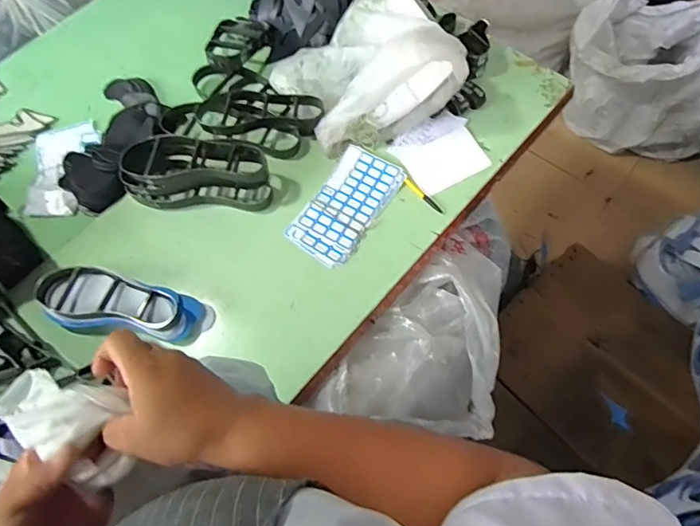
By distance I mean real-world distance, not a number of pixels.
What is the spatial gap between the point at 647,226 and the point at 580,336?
473 millimetres

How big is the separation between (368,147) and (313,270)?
28.3 cm

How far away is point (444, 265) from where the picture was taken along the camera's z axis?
892 millimetres

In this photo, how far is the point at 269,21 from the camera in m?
1.079

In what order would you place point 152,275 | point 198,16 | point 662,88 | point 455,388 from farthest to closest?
point 662,88 → point 198,16 → point 455,388 → point 152,275

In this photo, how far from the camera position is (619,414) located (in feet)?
4.315

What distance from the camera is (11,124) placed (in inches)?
39.59

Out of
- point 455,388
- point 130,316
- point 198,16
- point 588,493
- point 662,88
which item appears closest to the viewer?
point 588,493

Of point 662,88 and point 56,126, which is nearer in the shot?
point 56,126

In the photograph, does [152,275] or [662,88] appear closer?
[152,275]

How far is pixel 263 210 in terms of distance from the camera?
36.26 inches

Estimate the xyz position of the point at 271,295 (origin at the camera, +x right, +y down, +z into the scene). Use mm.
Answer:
(-137, 56, 859)

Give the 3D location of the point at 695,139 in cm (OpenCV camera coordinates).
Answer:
(119.1, -42.4, 162.3)

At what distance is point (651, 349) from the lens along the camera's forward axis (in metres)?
1.359

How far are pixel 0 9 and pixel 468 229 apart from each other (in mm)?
1803

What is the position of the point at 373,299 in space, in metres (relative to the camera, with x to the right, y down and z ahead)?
(0.041, 0.063, 0.842)

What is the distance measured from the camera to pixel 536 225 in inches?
68.50

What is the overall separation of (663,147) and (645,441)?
40.99 inches

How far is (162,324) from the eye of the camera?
0.781m

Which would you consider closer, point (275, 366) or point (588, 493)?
point (588, 493)

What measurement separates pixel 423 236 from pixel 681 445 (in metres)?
0.903

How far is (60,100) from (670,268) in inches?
64.75

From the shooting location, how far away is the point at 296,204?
93.0cm
